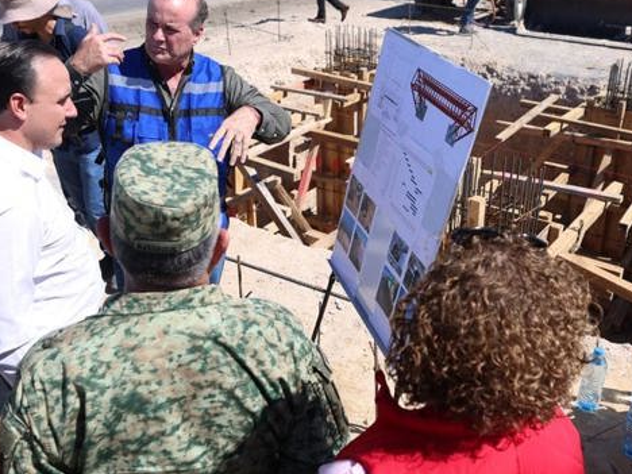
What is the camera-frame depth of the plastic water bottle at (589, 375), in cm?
317.0
